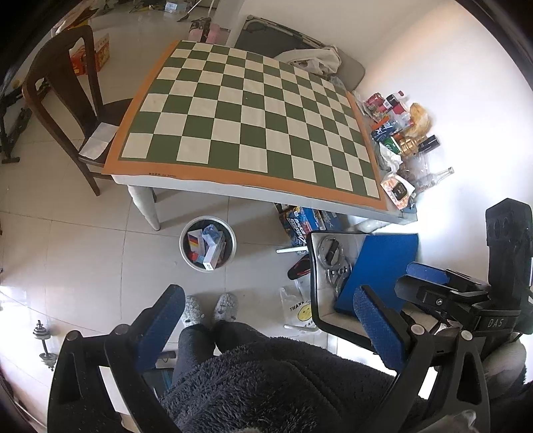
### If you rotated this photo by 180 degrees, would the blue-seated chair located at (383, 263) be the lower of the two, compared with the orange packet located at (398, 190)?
no

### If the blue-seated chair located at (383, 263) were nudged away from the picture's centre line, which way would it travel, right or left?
right

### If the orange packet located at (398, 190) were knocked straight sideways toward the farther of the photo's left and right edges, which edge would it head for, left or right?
left

